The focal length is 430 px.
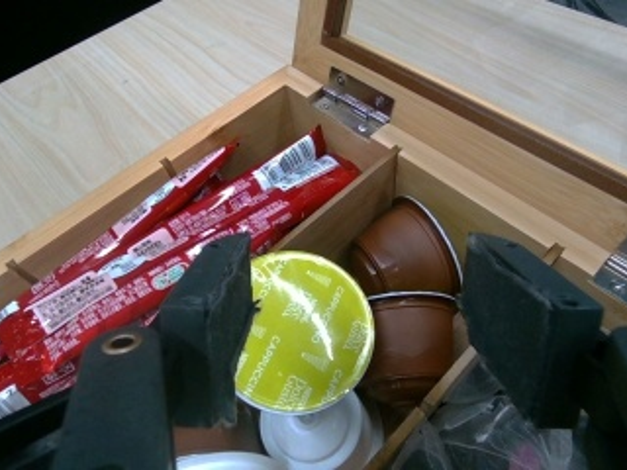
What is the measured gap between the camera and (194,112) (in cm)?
31.6

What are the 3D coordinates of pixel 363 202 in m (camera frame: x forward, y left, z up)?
(0.175, -0.021, 0.013)

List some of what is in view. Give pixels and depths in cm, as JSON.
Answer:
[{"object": "yellow-lidded capsule", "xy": [308, 331], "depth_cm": 13.5}, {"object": "white capsule", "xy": [314, 435], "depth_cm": 14.3}]

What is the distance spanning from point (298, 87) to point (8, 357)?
0.509 feet

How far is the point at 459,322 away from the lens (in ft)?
0.515

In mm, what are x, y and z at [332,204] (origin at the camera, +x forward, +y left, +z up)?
(161, -7, 11)

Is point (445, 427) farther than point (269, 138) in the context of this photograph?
No

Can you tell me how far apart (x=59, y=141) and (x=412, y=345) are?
296 millimetres

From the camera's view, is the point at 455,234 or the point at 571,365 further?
the point at 455,234

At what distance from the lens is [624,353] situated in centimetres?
5.7

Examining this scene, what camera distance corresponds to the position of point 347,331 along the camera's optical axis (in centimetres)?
13.7

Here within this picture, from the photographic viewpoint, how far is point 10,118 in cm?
33.6

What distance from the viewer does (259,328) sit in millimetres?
135

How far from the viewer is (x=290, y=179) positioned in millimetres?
185

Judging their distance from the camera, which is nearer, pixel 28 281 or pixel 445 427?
pixel 445 427

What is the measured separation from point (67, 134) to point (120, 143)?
1.87 inches

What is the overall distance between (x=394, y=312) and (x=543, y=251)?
54mm

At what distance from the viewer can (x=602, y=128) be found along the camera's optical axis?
0.265m
